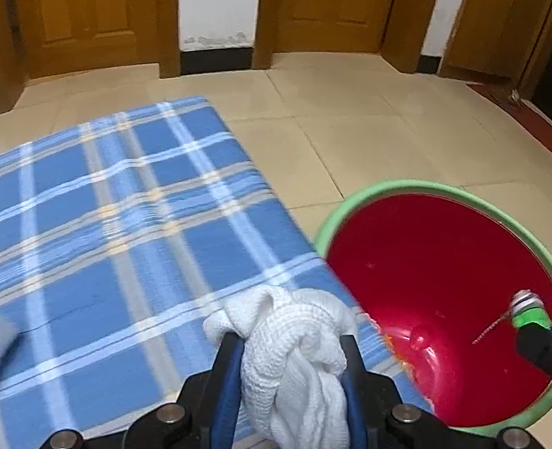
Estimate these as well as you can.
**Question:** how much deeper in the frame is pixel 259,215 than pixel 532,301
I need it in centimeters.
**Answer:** About 8.2 centimeters

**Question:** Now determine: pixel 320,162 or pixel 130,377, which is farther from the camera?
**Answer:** Pixel 320,162

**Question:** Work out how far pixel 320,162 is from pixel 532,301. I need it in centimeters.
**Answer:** About 108.5 centimeters

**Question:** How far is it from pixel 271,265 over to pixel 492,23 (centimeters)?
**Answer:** About 238.6 centimeters

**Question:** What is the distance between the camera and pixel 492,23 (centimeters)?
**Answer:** About 173.1 centimeters

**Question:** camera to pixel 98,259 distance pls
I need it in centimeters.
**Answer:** About 22.2 centimeters

